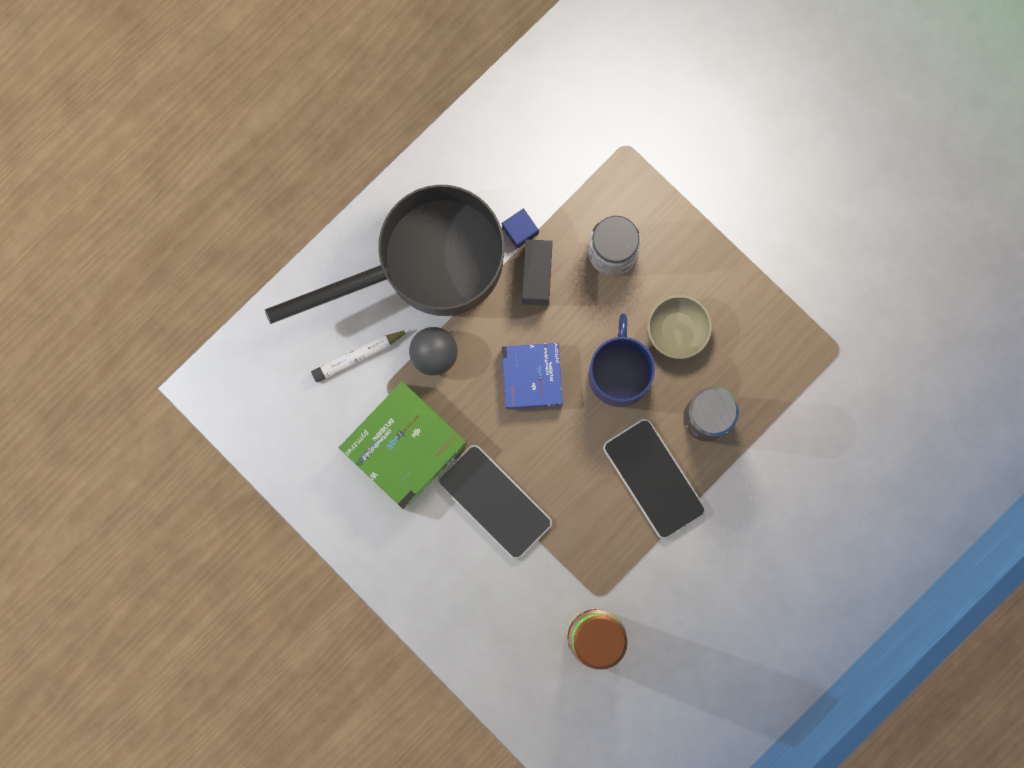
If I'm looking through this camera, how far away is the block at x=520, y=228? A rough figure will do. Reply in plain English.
Maybe 3.1 m.
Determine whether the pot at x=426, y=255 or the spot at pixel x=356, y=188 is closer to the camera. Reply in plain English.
It's the pot at x=426, y=255.
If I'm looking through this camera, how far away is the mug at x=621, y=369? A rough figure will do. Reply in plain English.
Somewhere near 3.1 m.
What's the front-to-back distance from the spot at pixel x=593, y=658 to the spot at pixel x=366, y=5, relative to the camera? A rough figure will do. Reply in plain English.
It's 1.3 m deeper.
